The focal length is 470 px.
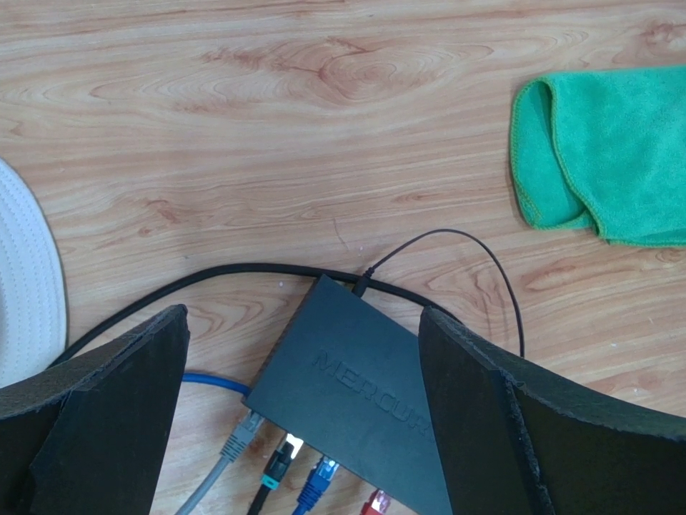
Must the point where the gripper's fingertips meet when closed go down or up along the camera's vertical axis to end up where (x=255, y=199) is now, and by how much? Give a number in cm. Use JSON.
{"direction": "up", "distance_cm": 6.2}

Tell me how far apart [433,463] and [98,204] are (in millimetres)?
291

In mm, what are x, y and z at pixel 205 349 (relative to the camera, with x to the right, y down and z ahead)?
(-96, 64, 315)

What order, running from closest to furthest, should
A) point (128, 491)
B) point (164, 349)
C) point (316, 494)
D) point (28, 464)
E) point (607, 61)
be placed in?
point (28, 464)
point (128, 491)
point (164, 349)
point (316, 494)
point (607, 61)

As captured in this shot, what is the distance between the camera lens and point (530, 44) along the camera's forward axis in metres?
0.41

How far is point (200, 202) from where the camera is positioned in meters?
0.33

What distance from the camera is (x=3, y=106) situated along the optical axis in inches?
11.88

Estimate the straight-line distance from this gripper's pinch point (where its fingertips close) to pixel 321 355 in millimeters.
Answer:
161

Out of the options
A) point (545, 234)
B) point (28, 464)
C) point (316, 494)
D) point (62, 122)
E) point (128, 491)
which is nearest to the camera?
point (28, 464)

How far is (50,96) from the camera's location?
12.21 inches

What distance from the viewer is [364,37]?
14.67 inches

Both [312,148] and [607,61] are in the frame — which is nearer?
[312,148]

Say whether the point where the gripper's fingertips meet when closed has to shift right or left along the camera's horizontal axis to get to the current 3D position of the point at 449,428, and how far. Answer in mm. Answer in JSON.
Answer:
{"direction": "right", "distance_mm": 39}

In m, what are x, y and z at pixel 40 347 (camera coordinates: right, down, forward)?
(-0.198, 0.059, 0.286)

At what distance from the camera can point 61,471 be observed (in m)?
0.07

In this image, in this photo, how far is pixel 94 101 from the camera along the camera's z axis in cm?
31.7

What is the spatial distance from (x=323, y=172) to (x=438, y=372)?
0.24 meters

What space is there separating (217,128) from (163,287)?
12.3 cm

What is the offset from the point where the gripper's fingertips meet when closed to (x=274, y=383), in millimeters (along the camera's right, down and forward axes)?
(-31, 59, 143)

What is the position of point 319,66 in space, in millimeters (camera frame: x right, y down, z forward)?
(-19, -148, 361)

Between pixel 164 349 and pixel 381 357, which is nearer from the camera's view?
pixel 164 349

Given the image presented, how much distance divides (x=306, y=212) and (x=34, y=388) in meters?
0.27

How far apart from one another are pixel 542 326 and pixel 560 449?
1.100ft

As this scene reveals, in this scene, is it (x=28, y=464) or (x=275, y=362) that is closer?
(x=28, y=464)

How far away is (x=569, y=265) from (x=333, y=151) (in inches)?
8.38

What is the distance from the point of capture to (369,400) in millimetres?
310

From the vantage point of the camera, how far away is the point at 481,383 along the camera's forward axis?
0.10 m
